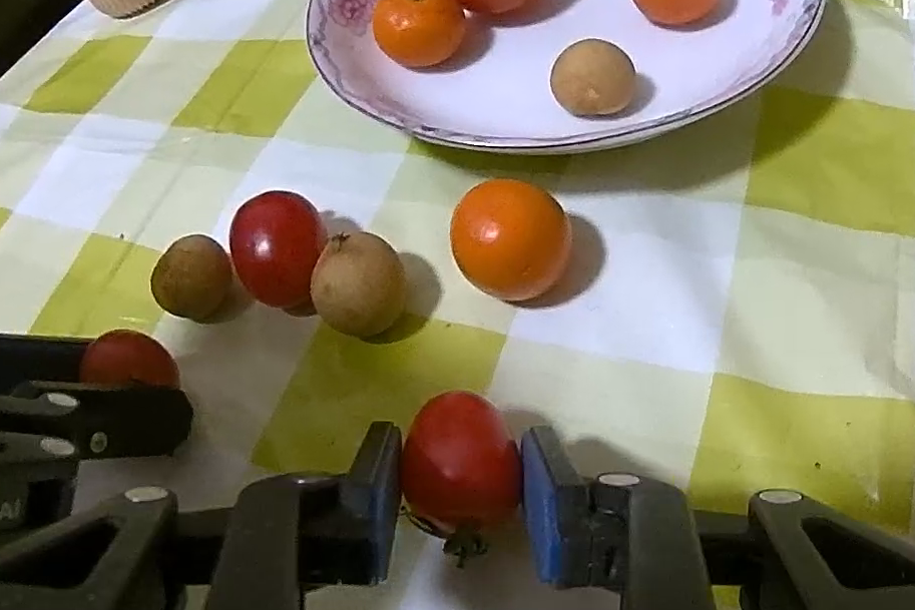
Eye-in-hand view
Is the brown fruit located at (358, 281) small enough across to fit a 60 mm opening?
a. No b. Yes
b
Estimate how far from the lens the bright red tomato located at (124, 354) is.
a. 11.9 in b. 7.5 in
b
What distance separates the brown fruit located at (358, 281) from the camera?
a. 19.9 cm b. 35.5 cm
a
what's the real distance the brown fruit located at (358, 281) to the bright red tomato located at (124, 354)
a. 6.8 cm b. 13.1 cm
a
